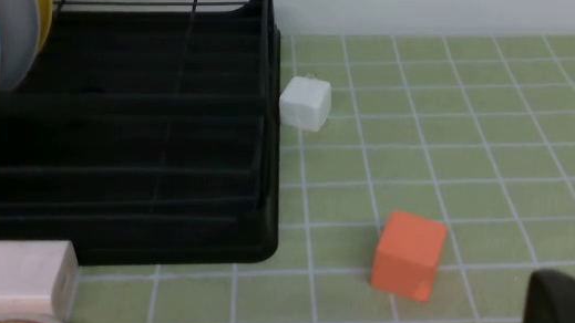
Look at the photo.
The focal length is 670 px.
<question>What's the minimum gripper opening that fits around the orange cube? No need to be exact.</question>
<answer>4cm</answer>
